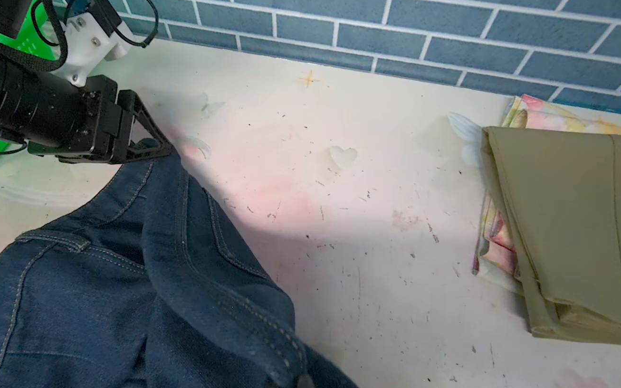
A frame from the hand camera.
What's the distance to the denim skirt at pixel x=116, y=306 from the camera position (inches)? 9.7 in.
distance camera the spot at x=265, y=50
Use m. 0.522 m.
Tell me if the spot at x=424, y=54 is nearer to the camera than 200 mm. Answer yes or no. No.
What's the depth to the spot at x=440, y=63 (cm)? 48.3 cm.
